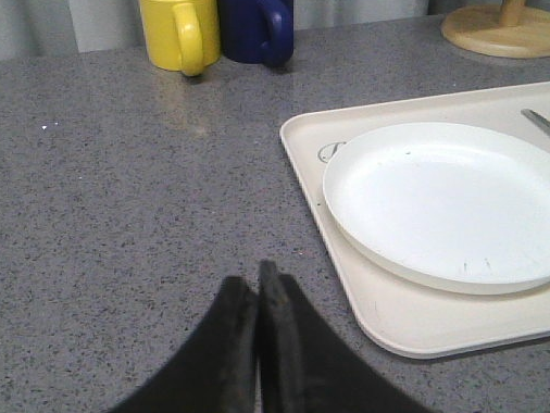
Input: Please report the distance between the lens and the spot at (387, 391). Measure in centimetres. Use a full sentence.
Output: The spot at (387, 391) lies at roughly 7.4 centimetres from the camera.
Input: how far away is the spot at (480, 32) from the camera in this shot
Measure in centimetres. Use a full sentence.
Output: In camera coordinates, the spot at (480, 32) has a depth of 64.9 centimetres.
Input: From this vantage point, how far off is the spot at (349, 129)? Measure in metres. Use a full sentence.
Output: From the lens, the spot at (349, 129) is about 0.500 metres away.
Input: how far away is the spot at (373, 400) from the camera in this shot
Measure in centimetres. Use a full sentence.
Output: Looking through the camera, the spot at (373, 400) is about 7.1 centimetres away.
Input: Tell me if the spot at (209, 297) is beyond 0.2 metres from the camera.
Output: Yes.
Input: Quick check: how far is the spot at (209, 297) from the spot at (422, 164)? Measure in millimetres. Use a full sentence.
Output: Between the spot at (209, 297) and the spot at (422, 164), the distance is 218 millimetres.
